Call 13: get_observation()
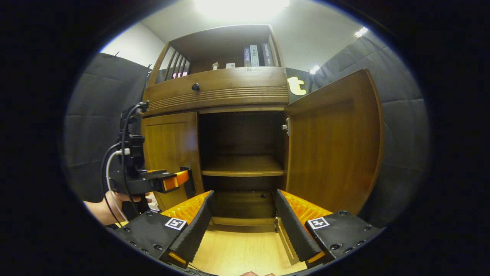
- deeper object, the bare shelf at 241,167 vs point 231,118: point 231,118
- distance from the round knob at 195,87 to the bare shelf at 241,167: 35 cm
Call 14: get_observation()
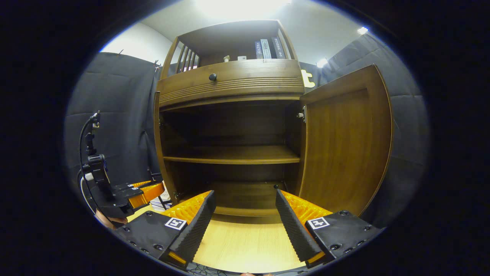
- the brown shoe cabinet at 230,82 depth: 34 cm
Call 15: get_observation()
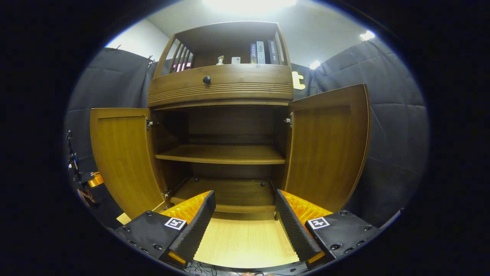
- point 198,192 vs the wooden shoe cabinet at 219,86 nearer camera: the wooden shoe cabinet at 219,86
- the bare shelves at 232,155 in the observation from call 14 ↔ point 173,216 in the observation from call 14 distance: 40 cm
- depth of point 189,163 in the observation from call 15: 82 cm
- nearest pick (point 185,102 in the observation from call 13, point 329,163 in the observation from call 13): point 329,163 in the observation from call 13
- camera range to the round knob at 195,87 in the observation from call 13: 32 cm
